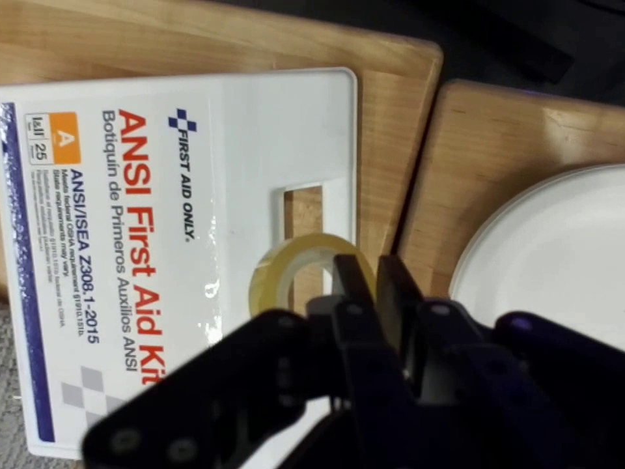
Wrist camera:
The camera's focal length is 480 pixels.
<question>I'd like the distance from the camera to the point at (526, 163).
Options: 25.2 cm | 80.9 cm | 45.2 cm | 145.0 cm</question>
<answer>25.2 cm</answer>
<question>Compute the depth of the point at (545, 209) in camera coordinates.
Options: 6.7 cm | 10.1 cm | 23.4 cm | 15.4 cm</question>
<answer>23.4 cm</answer>
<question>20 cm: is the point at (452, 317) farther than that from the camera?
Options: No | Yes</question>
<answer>No</answer>
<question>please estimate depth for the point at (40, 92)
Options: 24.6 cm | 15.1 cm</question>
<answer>24.6 cm</answer>
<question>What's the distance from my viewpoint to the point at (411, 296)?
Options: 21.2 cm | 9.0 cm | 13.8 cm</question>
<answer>13.8 cm</answer>
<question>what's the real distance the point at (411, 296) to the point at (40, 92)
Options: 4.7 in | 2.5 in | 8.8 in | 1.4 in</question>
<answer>8.8 in</answer>
